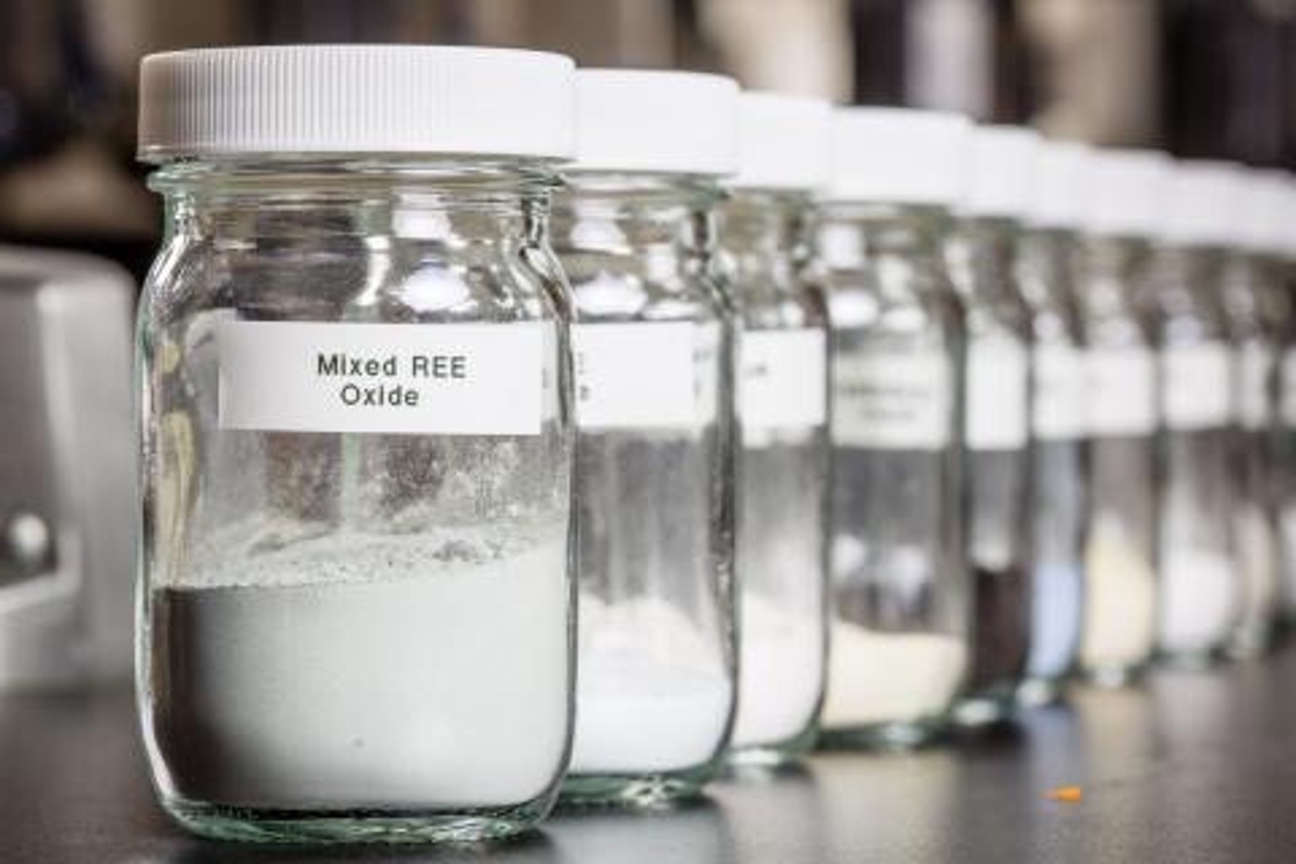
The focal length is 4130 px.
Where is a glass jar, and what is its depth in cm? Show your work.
Pixel: (355, 446)
Edge pixels: (349, 52), (355, 841)
Apparent span = sqrt((355 - 349)**2 + (841 - 52)**2) = 789 px
Actual span ~ 10.4 cm
Depth = focal length * actual span / apparent span = 4130 * 10.4 / 789 = 54.4 cm
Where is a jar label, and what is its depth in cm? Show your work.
Pixel: (384, 376)
Edge pixels: (220, 376), (552, 379)
Apparent span = sqrt((552 - 220)**2 + (379 - 376)**2) = 332 px
Actual span ~ 4.3 cm
Depth = focal length * actual span / apparent span = 4130 * 4.3 / 332 = 53.5 cm
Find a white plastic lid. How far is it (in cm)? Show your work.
Pixel: (355, 101)
Edge pixels: (144, 101), (571, 101)
Apparent span = 571 - 144 = 427 px
Actual span ~ 5.5 cm
Depth = focal length * actual span / apparent span = 4130 * 5.5 / 427 = 53.2 cm
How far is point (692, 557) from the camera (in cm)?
59.9
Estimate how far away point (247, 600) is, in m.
0.541
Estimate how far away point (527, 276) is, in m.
0.556
